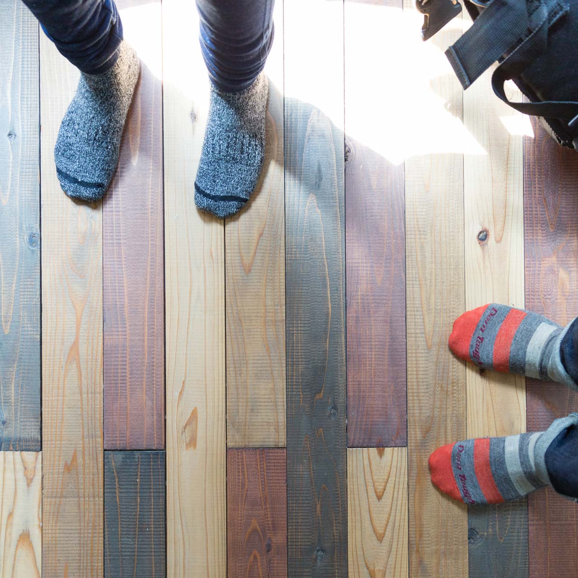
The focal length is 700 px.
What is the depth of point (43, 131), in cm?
113.7
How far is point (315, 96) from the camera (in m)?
1.14
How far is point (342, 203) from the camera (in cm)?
113.8
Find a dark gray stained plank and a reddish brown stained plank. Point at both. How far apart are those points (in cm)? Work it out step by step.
Dark gray stained plank: pixel (316, 345), depth ≈ 113.3 cm
Reddish brown stained plank: pixel (375, 299), depth ≈ 113.8 cm
Offset in the image plane ≈ 12.1 cm
Depth offset = 113.8 - 113.3 = 0.5 cm
Distance = √(offset in the image plane² + depth offset²) = √(12.1² + 0.5²) = 12.1 cm
